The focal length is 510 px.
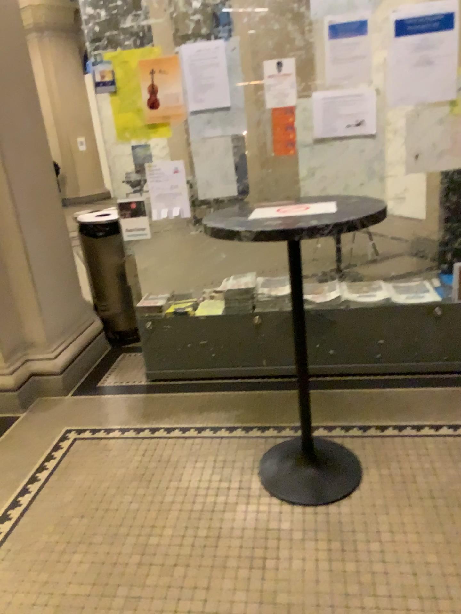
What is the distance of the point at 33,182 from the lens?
2986 millimetres

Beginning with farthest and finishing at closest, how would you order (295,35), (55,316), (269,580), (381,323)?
(55,316), (381,323), (295,35), (269,580)

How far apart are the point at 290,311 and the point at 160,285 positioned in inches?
36.0

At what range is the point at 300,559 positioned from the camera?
5.67ft

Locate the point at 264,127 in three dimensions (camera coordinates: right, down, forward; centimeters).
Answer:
(17, -87, 253)

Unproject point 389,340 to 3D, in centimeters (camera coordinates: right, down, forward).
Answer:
(89, 23, 283)

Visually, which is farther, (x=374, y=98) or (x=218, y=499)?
(x=374, y=98)

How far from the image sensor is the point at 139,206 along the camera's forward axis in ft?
9.02

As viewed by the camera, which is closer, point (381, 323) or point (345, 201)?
point (345, 201)

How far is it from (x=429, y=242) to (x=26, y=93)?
2408mm

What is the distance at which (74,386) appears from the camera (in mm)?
3105

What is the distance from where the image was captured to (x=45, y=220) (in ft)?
10.2

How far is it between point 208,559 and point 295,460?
0.61m

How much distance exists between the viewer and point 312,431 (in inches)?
94.9

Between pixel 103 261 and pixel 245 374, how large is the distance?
133 cm

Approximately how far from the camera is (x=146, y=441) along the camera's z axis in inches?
98.2

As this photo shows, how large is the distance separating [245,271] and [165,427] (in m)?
0.95

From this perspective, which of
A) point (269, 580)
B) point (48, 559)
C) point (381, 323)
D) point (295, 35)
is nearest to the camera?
point (269, 580)

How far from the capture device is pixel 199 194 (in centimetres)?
270

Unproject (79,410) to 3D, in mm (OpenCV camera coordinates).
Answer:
(-847, 620, 2850)

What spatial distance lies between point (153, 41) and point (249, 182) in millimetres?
823

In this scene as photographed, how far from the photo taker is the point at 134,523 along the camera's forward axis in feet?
6.43

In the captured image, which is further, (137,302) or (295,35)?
(137,302)
